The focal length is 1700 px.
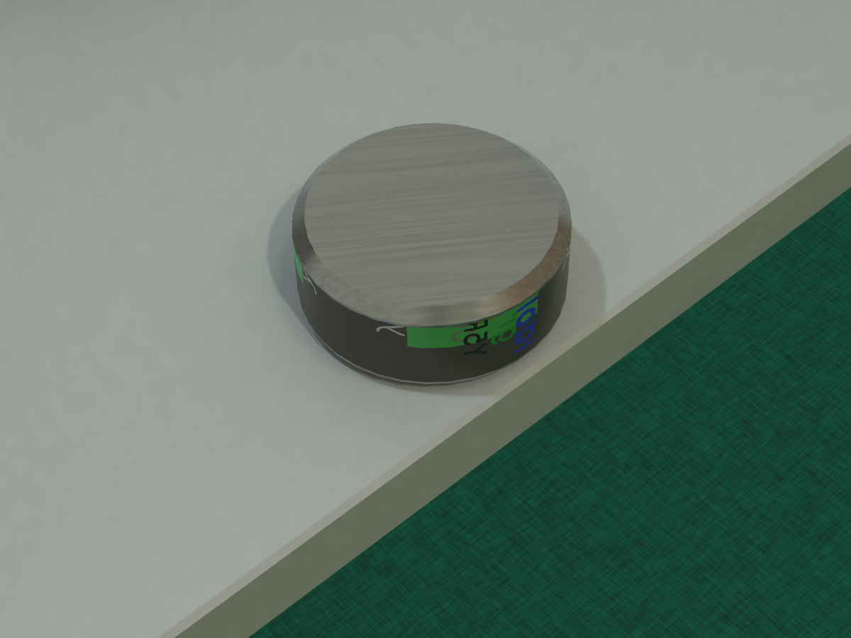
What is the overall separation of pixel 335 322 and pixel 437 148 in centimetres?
6.8

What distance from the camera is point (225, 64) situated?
612mm

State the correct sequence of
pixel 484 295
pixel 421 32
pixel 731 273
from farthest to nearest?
pixel 421 32, pixel 731 273, pixel 484 295

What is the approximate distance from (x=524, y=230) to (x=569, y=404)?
2.984ft

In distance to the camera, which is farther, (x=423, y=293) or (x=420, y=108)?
(x=420, y=108)

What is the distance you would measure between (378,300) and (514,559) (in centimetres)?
84.5

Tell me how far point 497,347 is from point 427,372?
0.02 metres

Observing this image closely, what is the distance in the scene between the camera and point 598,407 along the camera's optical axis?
4.613 ft

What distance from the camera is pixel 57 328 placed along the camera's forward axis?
532mm

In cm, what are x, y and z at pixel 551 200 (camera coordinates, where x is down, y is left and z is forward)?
(-3.6, -3.8, 51.7)

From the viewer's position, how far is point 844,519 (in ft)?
4.37

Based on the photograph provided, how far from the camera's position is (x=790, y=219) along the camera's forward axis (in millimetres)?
587

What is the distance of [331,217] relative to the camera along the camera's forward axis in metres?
0.51

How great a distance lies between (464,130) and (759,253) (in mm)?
120

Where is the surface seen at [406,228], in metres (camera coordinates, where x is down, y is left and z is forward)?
(-0.027, 0.006, 0.510)

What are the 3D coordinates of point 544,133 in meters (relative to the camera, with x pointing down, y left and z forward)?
(-0.064, -0.041, 0.587)

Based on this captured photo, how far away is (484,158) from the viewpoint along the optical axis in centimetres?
52.9

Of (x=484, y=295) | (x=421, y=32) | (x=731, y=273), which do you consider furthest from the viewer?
(x=421, y=32)

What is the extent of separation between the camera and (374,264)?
50.1 cm

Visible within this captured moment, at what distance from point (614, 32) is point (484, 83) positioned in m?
0.06

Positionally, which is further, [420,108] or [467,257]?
[420,108]

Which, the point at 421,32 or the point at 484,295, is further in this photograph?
the point at 421,32

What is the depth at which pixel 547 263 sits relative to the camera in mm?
502
